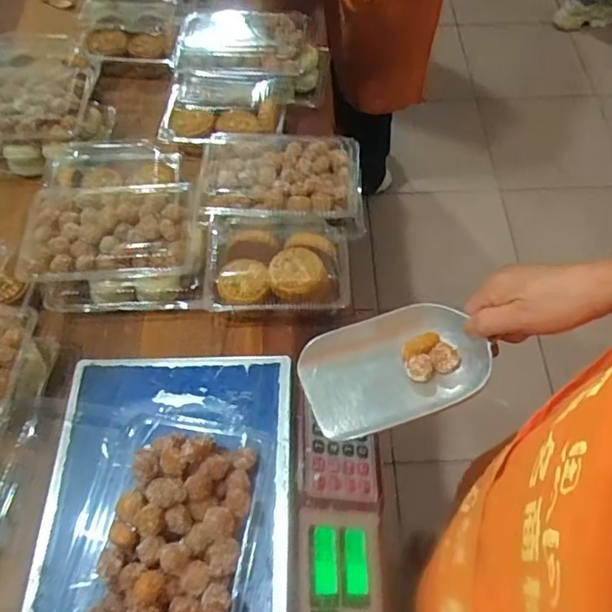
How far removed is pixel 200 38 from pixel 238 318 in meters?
0.474

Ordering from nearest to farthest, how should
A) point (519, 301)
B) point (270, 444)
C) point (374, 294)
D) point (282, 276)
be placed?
1. point (519, 301)
2. point (270, 444)
3. point (282, 276)
4. point (374, 294)

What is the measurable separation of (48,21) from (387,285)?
100.8cm

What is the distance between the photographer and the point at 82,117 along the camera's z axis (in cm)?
79.5

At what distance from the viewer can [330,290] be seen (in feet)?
2.206

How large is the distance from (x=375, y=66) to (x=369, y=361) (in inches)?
35.36

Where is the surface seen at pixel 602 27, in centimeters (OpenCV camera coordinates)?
(97.3, -91.3, 182.3)

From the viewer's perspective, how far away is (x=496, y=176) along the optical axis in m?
1.651

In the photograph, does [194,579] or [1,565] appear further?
[1,565]

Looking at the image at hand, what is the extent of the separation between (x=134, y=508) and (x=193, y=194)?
0.392 meters

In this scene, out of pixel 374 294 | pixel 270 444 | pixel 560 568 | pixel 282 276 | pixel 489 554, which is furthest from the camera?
pixel 374 294

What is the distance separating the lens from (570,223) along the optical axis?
1.638 m

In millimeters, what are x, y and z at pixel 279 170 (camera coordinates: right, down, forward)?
(-35, -177, 727)

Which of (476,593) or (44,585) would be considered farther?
(44,585)

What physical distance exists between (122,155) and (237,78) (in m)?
0.203

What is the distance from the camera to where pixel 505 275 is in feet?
1.546

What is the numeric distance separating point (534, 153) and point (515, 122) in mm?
144

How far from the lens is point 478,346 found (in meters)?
0.481

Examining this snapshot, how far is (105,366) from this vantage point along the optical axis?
0.583 meters

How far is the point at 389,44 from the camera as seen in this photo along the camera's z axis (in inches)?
44.98

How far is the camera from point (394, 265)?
1588mm

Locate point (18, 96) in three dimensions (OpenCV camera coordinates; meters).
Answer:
(-0.402, -0.294, 0.778)
